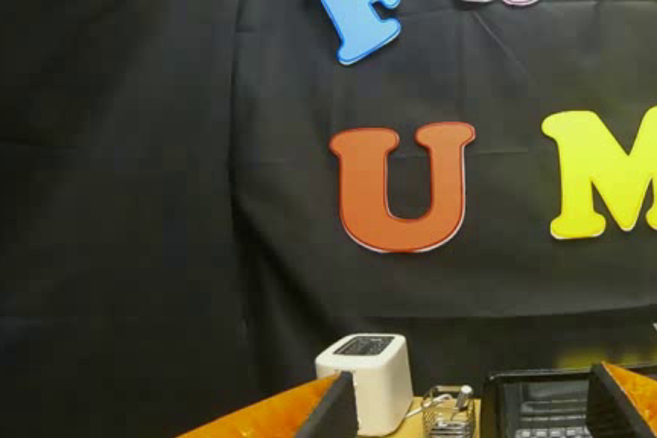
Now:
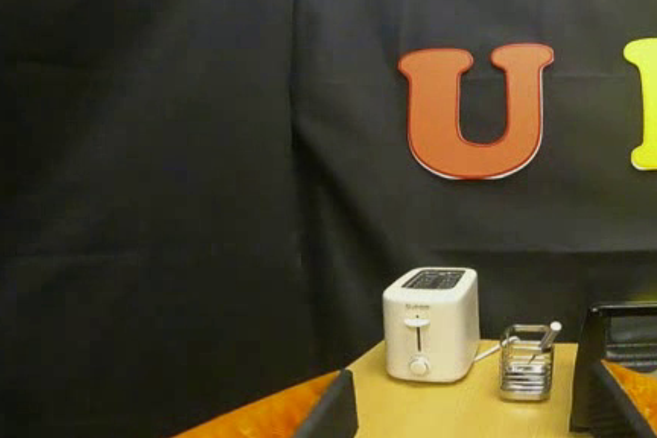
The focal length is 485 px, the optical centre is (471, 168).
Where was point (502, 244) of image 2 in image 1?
[430, 310]
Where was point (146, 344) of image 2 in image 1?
[106, 402]
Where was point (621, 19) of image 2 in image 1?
[540, 92]
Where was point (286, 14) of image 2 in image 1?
[225, 91]
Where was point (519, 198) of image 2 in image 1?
[445, 268]
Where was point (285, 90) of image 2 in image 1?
[225, 165]
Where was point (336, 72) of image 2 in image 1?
[273, 148]
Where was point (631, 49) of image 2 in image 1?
[550, 123]
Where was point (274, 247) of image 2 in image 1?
[219, 313]
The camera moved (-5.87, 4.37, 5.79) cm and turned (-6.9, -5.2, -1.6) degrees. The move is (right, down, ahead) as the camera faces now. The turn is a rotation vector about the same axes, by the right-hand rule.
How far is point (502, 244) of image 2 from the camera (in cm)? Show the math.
Match in image 1: (430, 310)
Lens distortion: too large to triangulate
Depth: about 89.2 cm
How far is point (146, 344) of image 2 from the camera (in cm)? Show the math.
Match in image 1: (106, 402)
Lens distortion: too large to triangulate
Depth: about 62.7 cm
